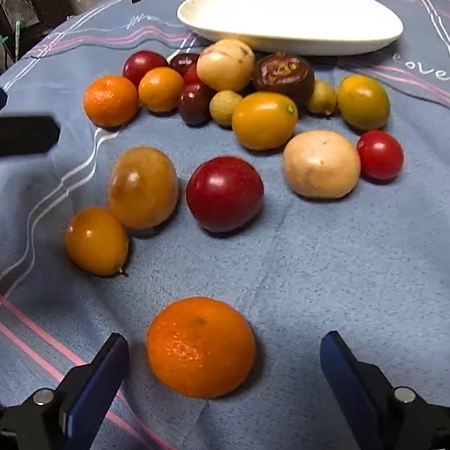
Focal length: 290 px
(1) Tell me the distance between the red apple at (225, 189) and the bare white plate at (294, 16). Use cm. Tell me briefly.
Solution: About 29.9 centimetres, straight-line.
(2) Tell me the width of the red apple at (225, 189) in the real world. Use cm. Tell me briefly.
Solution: 3.8 centimetres or so.
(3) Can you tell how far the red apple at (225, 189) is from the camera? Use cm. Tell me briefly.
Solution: Around 13.4 centimetres.
